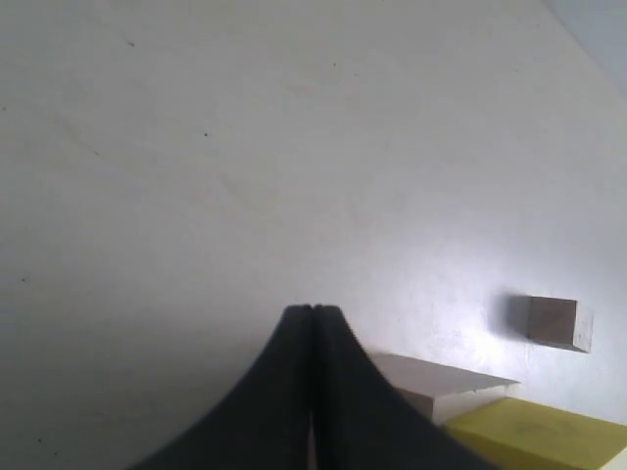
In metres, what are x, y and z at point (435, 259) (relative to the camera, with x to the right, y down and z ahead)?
(0.090, 0.034, 0.349)

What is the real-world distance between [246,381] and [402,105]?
281 millimetres

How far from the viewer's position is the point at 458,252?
0.37 meters

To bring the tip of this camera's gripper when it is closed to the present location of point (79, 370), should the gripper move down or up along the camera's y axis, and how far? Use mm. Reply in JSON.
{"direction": "down", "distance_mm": 28}

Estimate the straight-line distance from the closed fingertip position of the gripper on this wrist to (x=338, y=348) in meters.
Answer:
0.03

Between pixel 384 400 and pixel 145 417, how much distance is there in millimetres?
159

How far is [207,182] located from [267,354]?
148mm

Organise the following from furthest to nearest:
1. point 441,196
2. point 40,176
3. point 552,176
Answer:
point 552,176, point 441,196, point 40,176

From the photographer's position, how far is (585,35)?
0.53 meters

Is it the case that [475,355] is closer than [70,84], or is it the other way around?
[70,84]

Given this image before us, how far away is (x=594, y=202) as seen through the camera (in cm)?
57.1

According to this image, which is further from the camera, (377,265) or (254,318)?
(377,265)

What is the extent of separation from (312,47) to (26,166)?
164 mm

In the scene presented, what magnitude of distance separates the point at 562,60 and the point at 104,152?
50.7 centimetres

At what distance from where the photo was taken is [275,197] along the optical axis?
0.25m

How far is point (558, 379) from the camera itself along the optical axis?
481mm

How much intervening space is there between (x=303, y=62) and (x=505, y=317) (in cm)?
28.1

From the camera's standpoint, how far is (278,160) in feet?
0.84

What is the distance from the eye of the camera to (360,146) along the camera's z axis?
30.1cm

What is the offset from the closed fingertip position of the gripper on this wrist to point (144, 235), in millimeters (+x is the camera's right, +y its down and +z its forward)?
(-73, -22, 86)

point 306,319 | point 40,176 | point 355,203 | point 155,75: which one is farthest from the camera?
point 355,203

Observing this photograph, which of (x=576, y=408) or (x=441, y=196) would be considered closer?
(x=441, y=196)

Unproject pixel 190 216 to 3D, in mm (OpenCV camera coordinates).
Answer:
(-55, 2, 220)

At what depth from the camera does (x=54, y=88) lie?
18.5cm

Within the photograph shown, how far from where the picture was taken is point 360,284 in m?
0.29

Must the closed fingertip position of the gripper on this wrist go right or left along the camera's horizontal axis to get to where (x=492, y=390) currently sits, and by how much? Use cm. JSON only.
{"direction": "right", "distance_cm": 8.5}

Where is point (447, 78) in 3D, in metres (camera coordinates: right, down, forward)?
(0.104, -0.103, 0.372)
